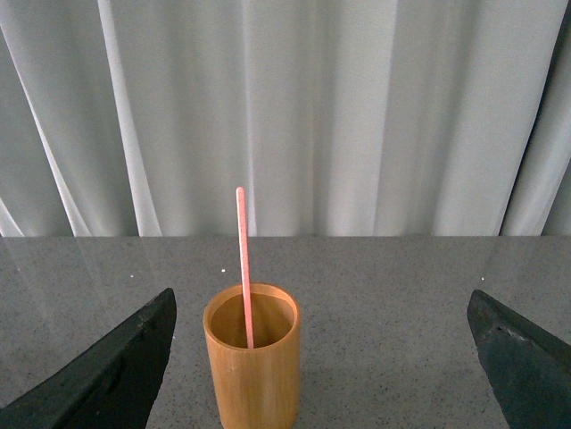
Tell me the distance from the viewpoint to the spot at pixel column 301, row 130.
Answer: 21.8 inches
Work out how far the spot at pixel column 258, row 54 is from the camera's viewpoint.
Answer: 18.9 inches
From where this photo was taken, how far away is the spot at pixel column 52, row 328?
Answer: 18.3 inches
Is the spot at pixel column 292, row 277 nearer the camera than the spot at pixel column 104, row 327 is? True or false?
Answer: false
